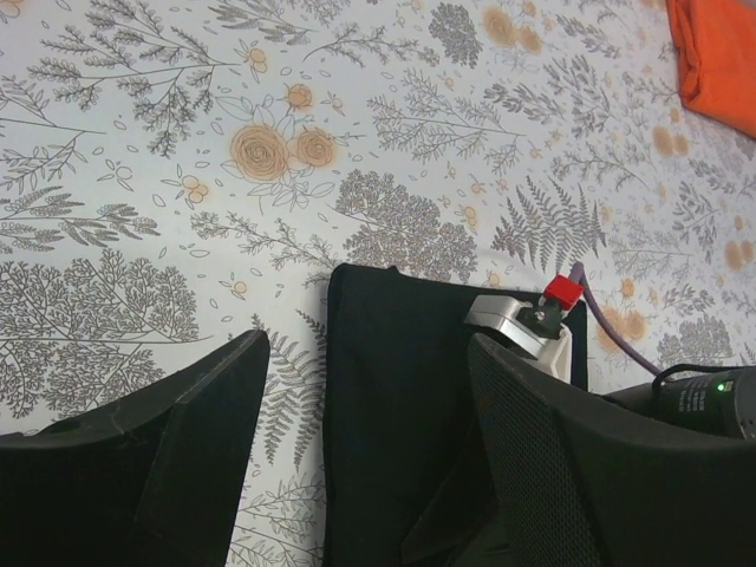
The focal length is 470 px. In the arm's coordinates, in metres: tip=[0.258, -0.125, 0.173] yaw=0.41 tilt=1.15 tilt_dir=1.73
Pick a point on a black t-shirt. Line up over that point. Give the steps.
Black t-shirt: pixel (402, 414)
Where the gripper would land: (242, 362)
Gap right in the image ≈ 0.099 m
Gap up in the image ≈ -0.031 m
Image right, in the arm's axes = (cos(yaw), sin(yaw)) = (cos(0.41), sin(0.41)) = (0.917, 0.399)
Image up, in the arm's axes = (-sin(yaw), cos(yaw)) = (-0.399, 0.917)
Move = gap right · image right + gap up · image up = 0.099 · (0.917, 0.399) + (-0.031) · (-0.399, 0.917) = (0.103, 0.011) m
Target = tip + move = (0.258, -0.125) + (0.103, 0.011) = (0.361, -0.114) m
Length of the move = √(0.103² + 0.011²) = 0.104 m
Lined up before moving (within 0.02 m)? 0.104 ≥ 0.02, so no
